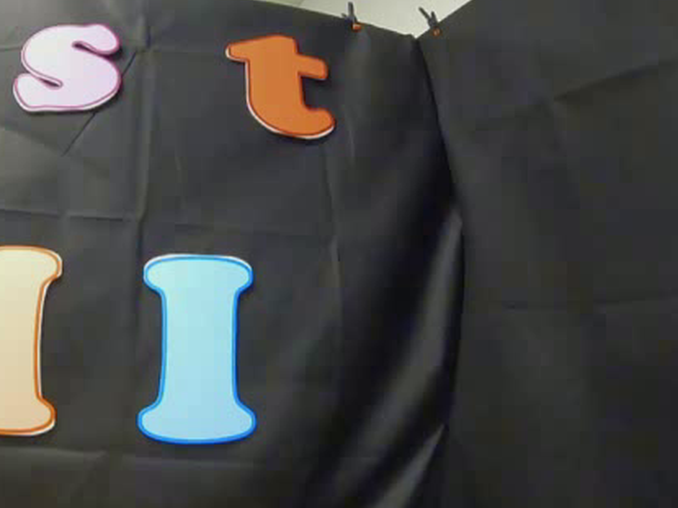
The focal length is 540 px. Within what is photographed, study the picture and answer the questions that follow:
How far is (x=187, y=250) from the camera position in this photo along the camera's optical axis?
81.7cm

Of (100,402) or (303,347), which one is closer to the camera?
(100,402)

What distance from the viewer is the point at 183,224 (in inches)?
32.69

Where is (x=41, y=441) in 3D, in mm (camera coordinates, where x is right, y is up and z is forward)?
(-408, -306, 603)

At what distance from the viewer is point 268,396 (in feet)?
2.622

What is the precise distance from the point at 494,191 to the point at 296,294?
1.577 feet

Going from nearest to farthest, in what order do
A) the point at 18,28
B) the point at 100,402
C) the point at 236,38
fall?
1. the point at 100,402
2. the point at 18,28
3. the point at 236,38

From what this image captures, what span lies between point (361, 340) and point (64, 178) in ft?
1.945

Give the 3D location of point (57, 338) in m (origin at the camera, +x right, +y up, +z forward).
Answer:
(-0.409, -0.139, 0.670)

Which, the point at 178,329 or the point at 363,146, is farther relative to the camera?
the point at 363,146

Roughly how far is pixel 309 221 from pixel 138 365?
41.8cm

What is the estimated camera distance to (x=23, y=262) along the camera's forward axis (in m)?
0.675

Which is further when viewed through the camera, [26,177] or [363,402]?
[363,402]

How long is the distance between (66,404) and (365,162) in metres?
0.752

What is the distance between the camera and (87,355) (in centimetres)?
68.4

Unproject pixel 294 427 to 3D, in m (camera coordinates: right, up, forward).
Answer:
(-0.058, -0.310, 0.801)

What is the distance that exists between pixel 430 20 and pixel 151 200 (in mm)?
941

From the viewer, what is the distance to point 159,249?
0.796m

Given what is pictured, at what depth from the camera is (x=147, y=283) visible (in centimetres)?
76.7

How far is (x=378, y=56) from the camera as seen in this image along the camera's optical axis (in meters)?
1.187

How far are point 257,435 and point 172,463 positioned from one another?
0.476 ft

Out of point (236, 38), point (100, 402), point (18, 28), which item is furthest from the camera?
point (236, 38)

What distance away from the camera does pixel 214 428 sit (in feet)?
2.433
